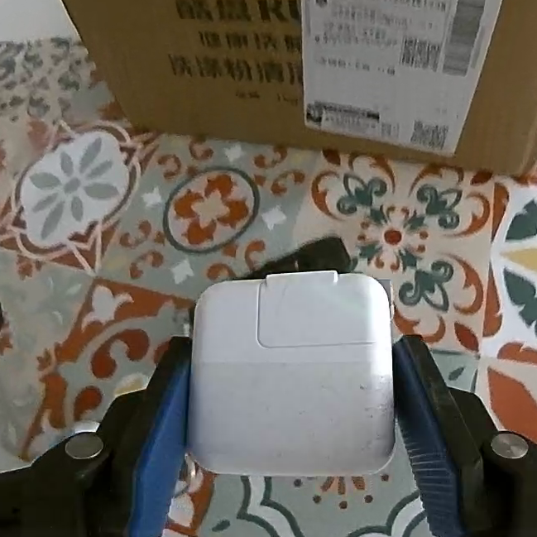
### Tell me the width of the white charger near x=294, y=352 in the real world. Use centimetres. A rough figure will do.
Width-wise, the white charger near x=294, y=352 comes in at 4 cm.

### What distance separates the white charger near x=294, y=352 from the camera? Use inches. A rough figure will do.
The white charger near x=294, y=352 is at a depth of 4 in.

